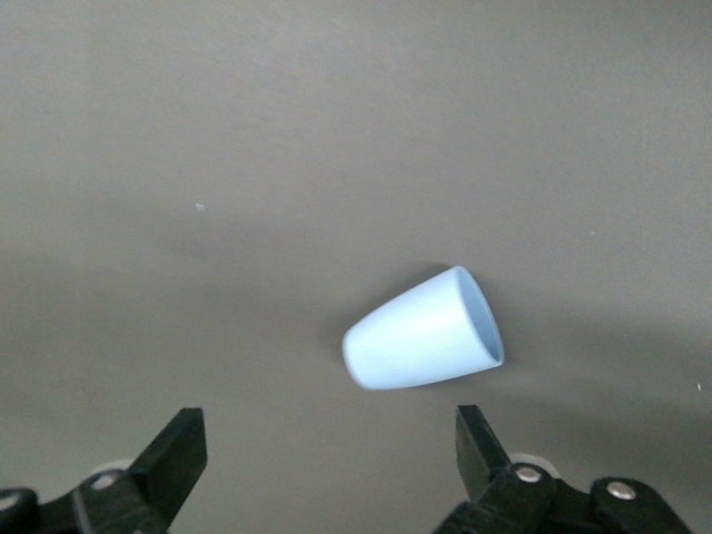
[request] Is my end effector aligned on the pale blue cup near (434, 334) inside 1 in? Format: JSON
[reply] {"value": false}
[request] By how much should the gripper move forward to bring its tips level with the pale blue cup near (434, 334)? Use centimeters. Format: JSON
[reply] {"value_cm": 13.2}
